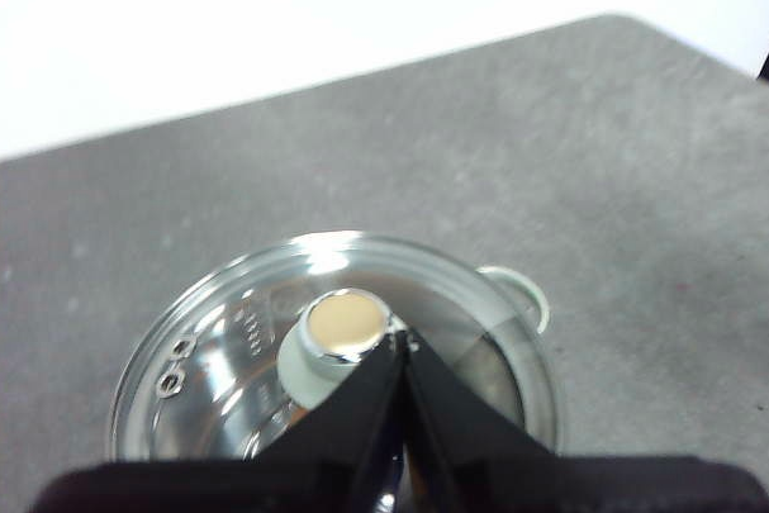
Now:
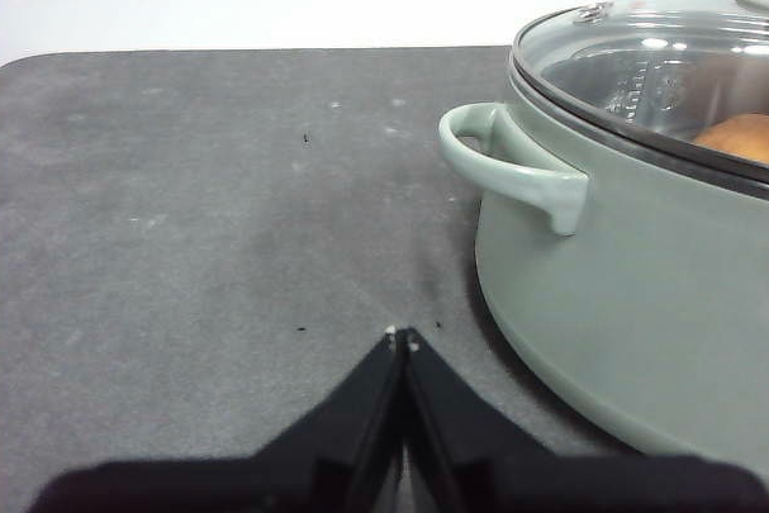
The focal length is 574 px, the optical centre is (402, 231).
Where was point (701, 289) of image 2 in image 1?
out of view
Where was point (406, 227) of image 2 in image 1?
hidden
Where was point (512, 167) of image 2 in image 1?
out of view
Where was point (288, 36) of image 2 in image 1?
out of view
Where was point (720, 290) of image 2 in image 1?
out of view
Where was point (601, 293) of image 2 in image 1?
out of view
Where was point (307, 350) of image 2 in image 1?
out of view
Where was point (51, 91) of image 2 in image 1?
out of view
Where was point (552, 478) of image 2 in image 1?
on the gripper
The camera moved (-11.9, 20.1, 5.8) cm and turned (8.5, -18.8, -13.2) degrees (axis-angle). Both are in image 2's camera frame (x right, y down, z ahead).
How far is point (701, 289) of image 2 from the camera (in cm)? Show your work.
Same point in image 1: out of view, so can't triangulate
Depth: about 17.7 cm
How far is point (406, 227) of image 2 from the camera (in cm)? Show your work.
Same point in image 1: hidden, so can't triangulate
Depth: about 38.5 cm
